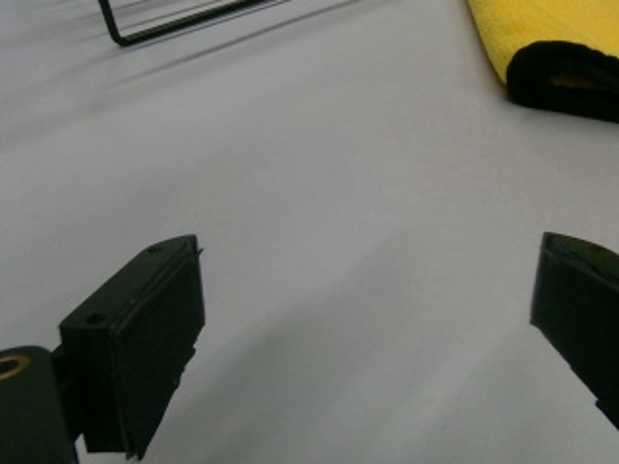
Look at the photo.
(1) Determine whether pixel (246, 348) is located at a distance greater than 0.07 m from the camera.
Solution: Yep
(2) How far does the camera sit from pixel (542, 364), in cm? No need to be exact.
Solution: Around 14 cm
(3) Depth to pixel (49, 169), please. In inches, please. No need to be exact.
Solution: Around 7 in
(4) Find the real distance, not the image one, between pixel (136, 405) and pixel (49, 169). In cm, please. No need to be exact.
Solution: Around 13 cm
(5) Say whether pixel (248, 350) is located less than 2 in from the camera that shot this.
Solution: Nope
